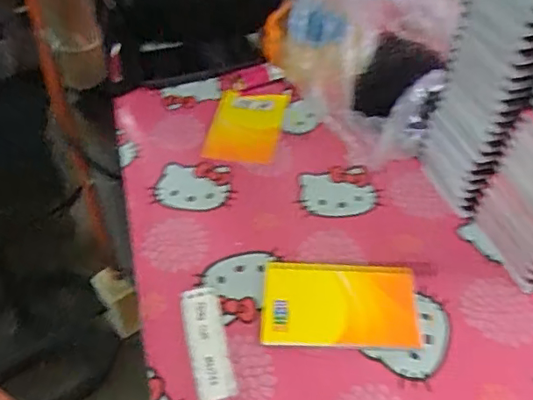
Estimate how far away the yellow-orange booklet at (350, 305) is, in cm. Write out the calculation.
Opposite edges: (261, 306), (417, 309)
Real size: about 13.5 cm
Apparent size = sqrt((417 - 261)^2 + (309 - 306)^2) = 156 px
Focal length: about 560 px
Distance from the camera = focal length * real size / apparent size = 560 * 13.5 / 156 = 48.5 cm
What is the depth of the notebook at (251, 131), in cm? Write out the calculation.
Opposite edges: (201, 155), (290, 95)
Real size: about 13.0 cm
Apparent size = sqrt((290 - 201)^2 + (155 - 95)^2) = 107 px
Distance from the camera = focal length * real size / apparent size = 560 * 13.0 / 107 = 68.0 cm
